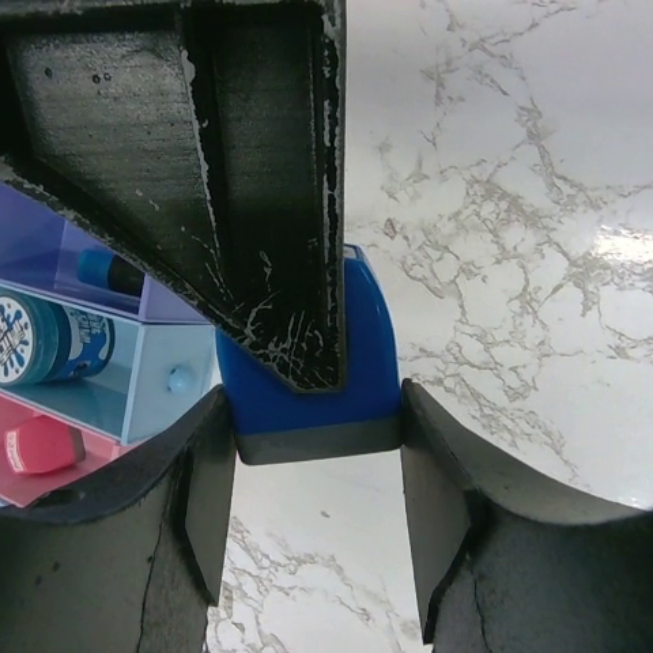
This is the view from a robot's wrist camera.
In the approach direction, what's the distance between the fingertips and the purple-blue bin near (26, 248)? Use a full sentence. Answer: Counting only the direction the gripper points, the purple-blue bin near (26, 248) is ahead of the jaw tips by 22.5 cm.
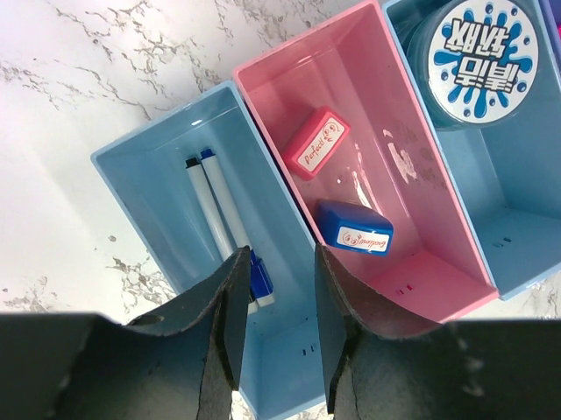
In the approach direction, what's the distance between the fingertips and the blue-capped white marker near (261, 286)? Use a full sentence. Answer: Counting only the direction the gripper points, the blue-capped white marker near (261, 286) is ahead of the jaw tips by 2.8 cm.
